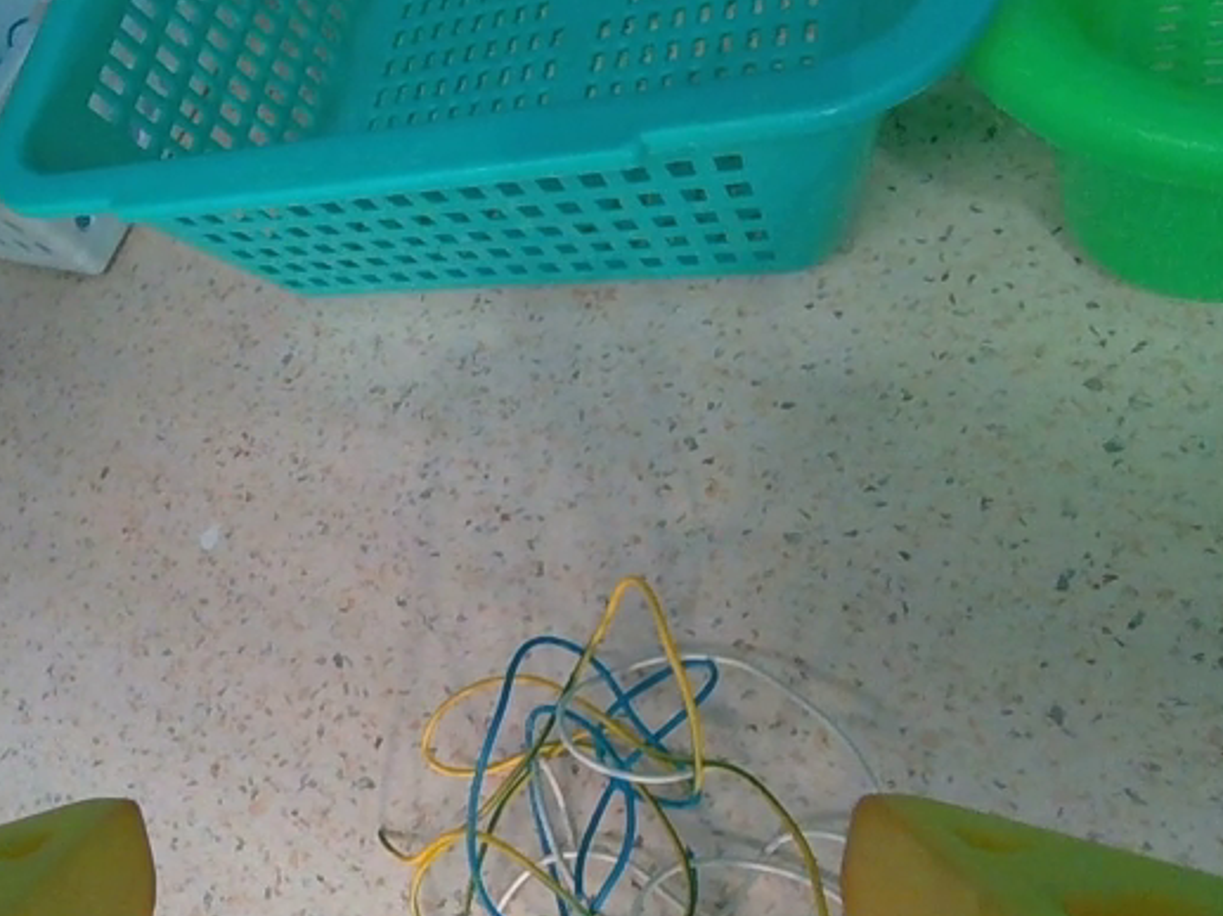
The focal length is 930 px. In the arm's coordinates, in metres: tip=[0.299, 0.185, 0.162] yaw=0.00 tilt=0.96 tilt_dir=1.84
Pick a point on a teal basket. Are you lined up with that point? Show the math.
Teal basket: at (344, 107)
Going straight down, the gripper lands at: (724, 899)
Offset right in the image ≈ -0.111 m
Offset up in the image ≈ 0.290 m
Image right, in the arm's axes = (cos(yaw), sin(yaw)) = (cos(0.00), sin(0.00)) = (1.000, 0.000)
Image up, in the arm's axes = (-sin(yaw), cos(yaw)) = (0.000, 1.000)
Move = offset right * image right + offset up * image up = -0.111 * (1.000, 0.000) + 0.290 * (0.000, 1.000) = (-0.111, 0.290) m
New position = tip + move = (0.299, 0.185) + (-0.111, 0.290) = (0.188, 0.475) m
Distance to move = sqrt((-0.111)^2 + 0.290^2) = 0.311 m
Lined up (within 0.02 m)? 0.311 >= 0.02, so no
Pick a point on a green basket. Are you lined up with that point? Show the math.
Green basket: at (1105, 5)
Going straight down, the gripper lands at: (724, 899)
Offset right in the image ≈ 0.135 m
Offset up in the image ≈ 0.224 m
Image right, in the arm's axes = (cos(yaw), sin(yaw)) = (cos(0.00), sin(0.00)) = (1.000, 0.000)
Image up, in the arm's axes = (-sin(yaw), cos(yaw)) = (0.000, 1.000)
Move = offset right * image right + offset up * image up = 0.135 * (1.000, 0.000) + 0.224 * (0.000, 1.000) = (0.135, 0.224) m
New position = tip + move = (0.299, 0.185) + (0.135, 0.224) = (0.434, 0.409) m
Distance to move = sqrt(0.135^2 + 0.224^2) = 0.262 m
Lined up (within 0.02 m)? 0.262 >= 0.02, so no
